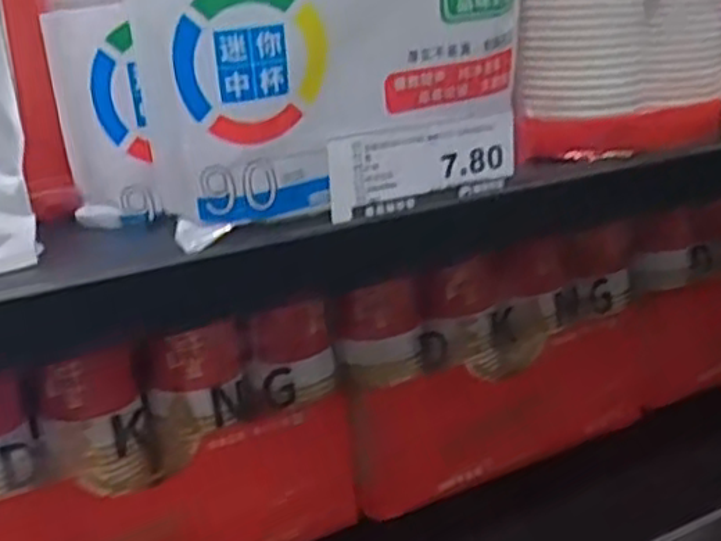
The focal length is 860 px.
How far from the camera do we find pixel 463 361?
64.6 centimetres

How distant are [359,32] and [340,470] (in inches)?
14.39

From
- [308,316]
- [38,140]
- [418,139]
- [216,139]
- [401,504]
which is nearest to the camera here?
[216,139]

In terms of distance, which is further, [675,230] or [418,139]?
[675,230]

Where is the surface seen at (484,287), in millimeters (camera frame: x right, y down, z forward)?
(95, 13, 654)

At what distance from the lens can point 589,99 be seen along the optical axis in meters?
0.469

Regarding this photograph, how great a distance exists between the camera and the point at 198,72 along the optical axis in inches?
13.46

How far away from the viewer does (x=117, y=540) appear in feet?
1.903

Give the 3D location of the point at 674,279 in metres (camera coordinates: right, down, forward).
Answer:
(0.279, 0.008, 0.758)

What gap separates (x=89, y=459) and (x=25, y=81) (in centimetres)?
24.2

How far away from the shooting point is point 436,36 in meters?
0.383

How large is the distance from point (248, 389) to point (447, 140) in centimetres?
26.2

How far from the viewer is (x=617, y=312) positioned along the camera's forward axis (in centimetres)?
72.7

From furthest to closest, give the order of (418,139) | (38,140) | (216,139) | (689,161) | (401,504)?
(689,161), (401,504), (38,140), (418,139), (216,139)

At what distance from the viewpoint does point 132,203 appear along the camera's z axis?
1.300 ft

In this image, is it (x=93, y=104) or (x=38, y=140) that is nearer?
(x=93, y=104)

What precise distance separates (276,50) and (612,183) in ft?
1.372

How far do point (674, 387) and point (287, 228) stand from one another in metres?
0.520

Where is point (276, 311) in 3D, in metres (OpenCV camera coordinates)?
(-0.057, 0.028, 0.587)

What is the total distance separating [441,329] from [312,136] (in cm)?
29.2

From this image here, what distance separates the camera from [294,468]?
61.8cm

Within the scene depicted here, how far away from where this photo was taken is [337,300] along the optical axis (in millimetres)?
606

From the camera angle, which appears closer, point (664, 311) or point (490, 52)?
point (490, 52)
